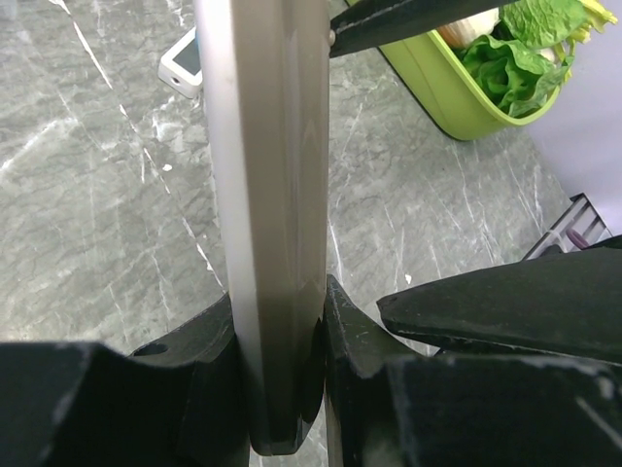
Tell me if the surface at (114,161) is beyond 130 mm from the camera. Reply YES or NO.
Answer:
YES.
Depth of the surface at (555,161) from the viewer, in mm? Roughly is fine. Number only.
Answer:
660
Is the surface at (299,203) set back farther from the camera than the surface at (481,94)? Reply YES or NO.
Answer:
NO.
